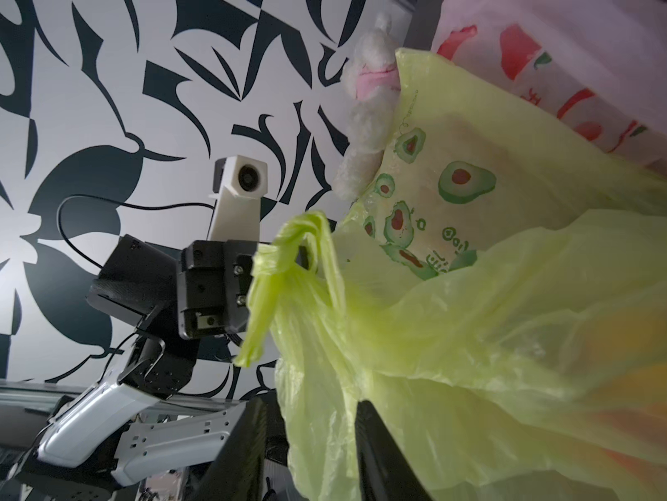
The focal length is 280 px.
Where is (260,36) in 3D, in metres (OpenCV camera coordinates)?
(-0.150, -0.404, 0.563)

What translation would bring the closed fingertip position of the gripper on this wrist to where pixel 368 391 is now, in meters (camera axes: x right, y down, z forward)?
(0.023, 0.018, 0.055)

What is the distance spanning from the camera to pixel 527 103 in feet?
0.750

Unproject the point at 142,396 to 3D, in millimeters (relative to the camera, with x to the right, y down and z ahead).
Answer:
(-217, 154, 304)

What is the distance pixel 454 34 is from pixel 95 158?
637mm

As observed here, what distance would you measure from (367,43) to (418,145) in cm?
19.3

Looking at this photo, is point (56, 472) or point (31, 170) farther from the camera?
point (31, 170)

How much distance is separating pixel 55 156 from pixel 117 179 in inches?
4.12

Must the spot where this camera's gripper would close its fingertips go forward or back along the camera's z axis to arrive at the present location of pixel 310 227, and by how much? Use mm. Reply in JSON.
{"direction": "forward", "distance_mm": 54}

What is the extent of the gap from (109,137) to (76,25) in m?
0.172

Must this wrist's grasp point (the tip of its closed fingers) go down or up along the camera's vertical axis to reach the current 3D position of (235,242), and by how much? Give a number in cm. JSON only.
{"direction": "up", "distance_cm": 5.7}

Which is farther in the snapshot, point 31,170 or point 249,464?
point 31,170

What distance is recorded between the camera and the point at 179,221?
23.91 inches

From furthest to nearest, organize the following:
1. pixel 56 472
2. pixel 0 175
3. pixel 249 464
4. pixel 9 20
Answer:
pixel 0 175 > pixel 9 20 > pixel 56 472 > pixel 249 464

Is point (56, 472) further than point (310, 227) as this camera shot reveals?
Yes

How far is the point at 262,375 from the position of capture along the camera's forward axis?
2.586 feet

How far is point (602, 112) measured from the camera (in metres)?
0.209

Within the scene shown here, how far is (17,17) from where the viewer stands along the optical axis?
44.0 centimetres

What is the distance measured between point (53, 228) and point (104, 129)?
21.5 cm

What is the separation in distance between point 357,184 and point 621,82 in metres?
0.317

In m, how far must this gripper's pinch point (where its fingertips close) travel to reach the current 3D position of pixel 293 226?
0.085

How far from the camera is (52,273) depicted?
553mm

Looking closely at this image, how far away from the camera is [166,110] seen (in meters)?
0.544

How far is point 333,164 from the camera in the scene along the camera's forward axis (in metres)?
0.685

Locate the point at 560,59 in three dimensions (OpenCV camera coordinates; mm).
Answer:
(171, -134, 224)

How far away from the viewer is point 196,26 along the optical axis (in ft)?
1.720

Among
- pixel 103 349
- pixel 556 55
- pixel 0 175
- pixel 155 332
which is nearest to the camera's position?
pixel 556 55
